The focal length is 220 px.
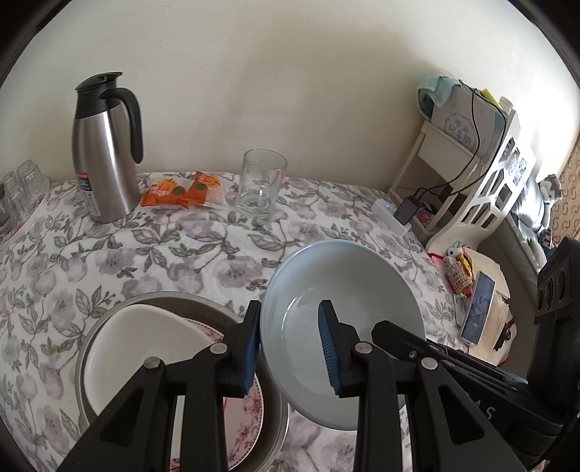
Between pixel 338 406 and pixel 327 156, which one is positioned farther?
pixel 327 156

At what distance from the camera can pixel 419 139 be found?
1.768 feet

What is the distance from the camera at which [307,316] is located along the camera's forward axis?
5.85 inches

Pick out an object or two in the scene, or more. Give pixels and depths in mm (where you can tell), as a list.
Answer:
- metal basin (170, 299): 224 mm
- floral tablecloth (152, 261): 306 mm
- clear glass mug (261, 183)
- red-patterned plate (250, 403): 185 mm
- steel carafe (103, 153)
- white bowl (138, 345): 129 mm

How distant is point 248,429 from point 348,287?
0.172 m

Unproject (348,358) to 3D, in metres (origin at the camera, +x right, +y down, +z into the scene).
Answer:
(0.023, 0.042, 0.076)

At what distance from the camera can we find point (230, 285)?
32.1cm

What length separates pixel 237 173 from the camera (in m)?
0.552

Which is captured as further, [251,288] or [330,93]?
[330,93]

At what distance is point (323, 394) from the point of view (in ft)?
0.375

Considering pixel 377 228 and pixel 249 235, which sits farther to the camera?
pixel 377 228

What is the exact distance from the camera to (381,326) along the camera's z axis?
14.3cm

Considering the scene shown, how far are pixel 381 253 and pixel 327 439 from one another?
374mm

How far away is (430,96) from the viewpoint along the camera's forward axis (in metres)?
0.370

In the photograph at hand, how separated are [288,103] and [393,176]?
1.457ft

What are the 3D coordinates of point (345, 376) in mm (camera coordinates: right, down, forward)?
(20, 45, 68)

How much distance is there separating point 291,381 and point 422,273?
464 mm

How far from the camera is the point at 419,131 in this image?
21.95 inches
